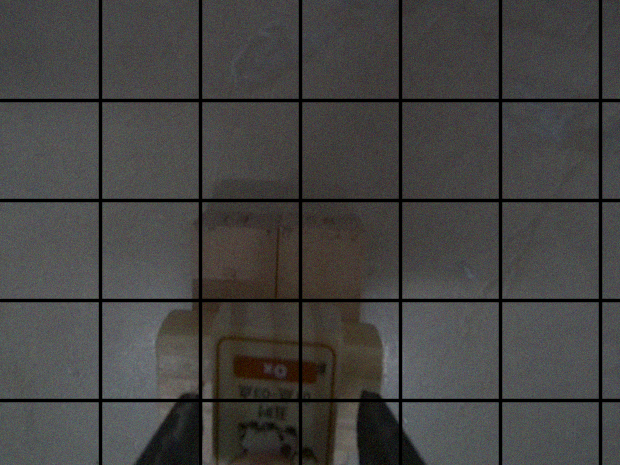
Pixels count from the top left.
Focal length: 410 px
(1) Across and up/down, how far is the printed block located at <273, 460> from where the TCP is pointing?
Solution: left: 0.1 cm, then down: 0.9 cm
